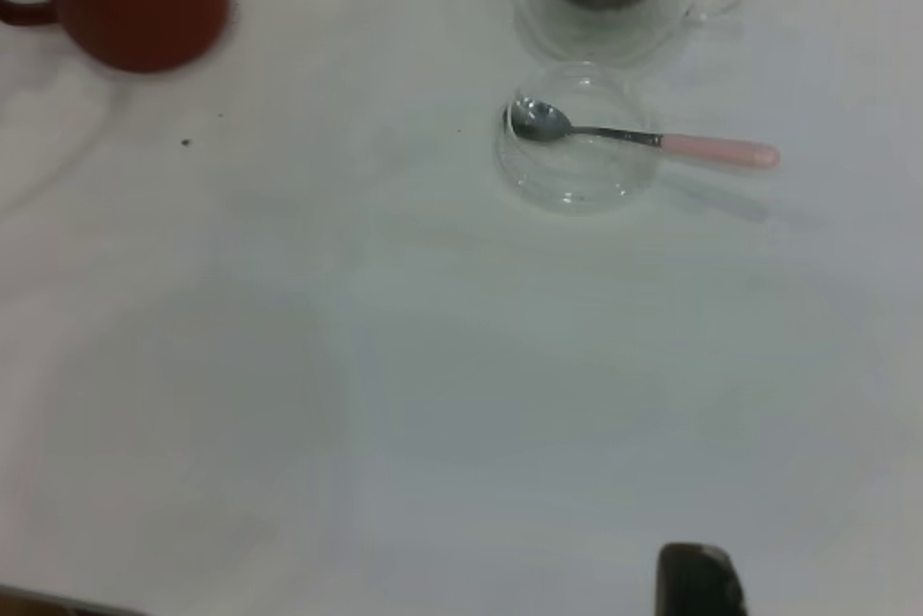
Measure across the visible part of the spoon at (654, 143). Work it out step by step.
Actual size ~ 14.2 cm
Edges: (510, 115), (769, 166)
Size in the image = sqrt((769 - 510)**2 + (166 - 115)**2) = 264 px
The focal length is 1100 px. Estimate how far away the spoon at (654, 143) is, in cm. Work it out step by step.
Depth = focal length * actual size / size in the image = 1100 * 14.2 / 264 = 59.2 cm
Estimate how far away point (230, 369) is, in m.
0.538
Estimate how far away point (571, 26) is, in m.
0.618
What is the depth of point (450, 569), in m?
0.484
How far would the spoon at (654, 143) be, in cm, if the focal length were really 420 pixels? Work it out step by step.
Depth = focal length * actual size / size in the image = 420 * 14.2 / 264 = 22.6 cm
